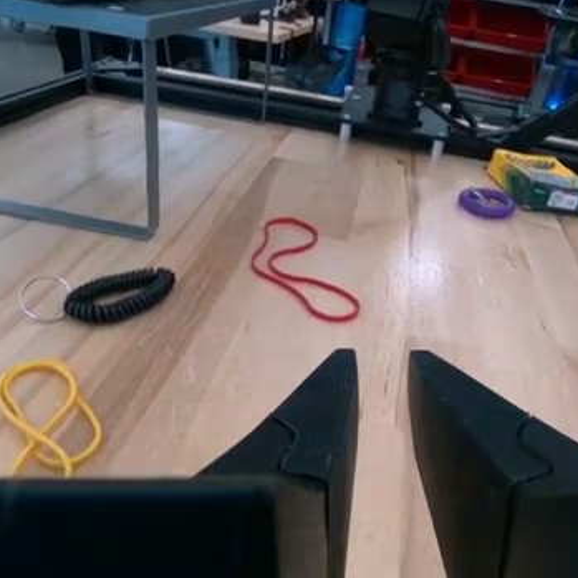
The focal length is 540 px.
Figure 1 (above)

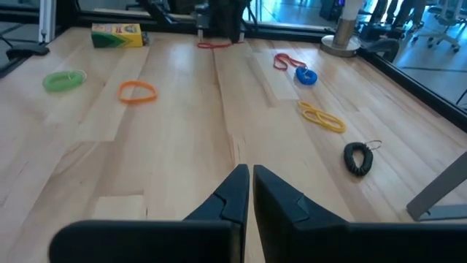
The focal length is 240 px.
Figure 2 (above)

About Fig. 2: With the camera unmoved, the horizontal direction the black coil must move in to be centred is left.
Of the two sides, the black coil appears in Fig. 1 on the left.
